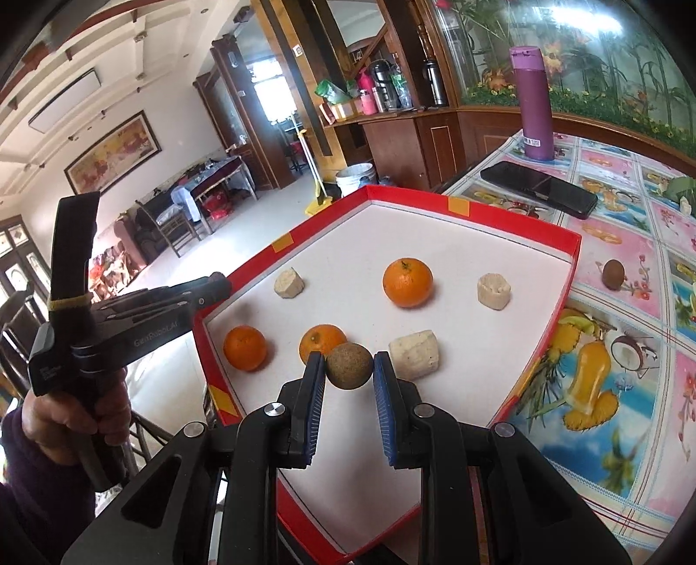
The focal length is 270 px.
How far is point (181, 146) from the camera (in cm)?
355.2
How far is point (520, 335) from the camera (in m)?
0.141
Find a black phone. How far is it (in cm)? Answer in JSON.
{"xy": [540, 189], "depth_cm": 25.5}
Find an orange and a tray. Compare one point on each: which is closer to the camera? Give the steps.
Orange: at (322, 341), depth ≈ 15.5 cm
Tray: at (513, 224), depth ≈ 19.5 cm
Depths: 15.5 < 19.5
Answer: orange
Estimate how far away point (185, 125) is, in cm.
344.0
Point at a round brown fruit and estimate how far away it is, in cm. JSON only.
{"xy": [349, 365], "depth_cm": 11.4}
